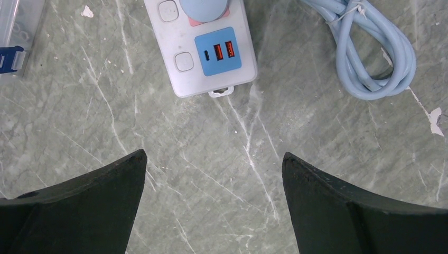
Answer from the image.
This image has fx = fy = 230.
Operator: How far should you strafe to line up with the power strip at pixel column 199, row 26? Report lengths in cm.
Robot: Looks like 1.4 cm to the left.
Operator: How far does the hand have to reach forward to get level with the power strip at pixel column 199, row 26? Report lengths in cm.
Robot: Estimated 10.2 cm.
